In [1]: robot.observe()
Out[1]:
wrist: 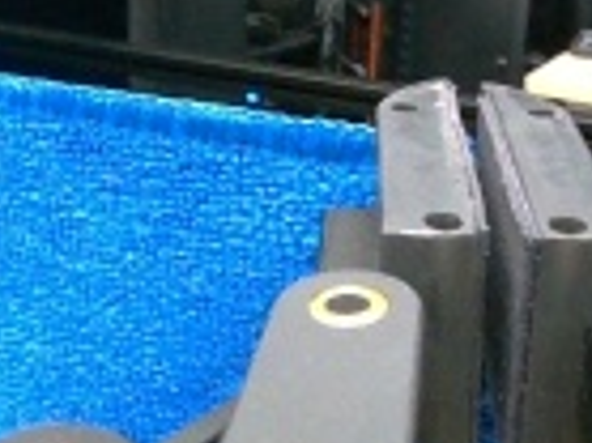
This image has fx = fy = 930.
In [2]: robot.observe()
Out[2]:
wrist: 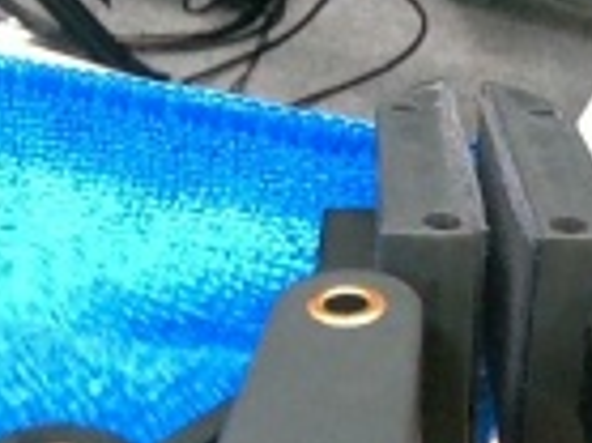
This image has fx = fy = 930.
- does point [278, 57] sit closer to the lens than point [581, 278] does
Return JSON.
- {"result": false}
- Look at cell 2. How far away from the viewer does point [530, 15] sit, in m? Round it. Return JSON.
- {"result_m": 1.7}
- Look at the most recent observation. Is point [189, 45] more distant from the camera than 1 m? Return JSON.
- {"result": true}
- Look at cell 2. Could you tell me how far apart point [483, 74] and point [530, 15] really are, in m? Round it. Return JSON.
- {"result_m": 0.2}
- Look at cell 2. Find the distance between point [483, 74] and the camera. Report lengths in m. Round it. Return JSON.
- {"result_m": 1.5}
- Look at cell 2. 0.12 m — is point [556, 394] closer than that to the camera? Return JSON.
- {"result": true}
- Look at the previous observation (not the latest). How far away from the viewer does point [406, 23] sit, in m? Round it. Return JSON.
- {"result_m": 2.0}
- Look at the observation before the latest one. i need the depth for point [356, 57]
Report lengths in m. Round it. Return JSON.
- {"result_m": 2.1}
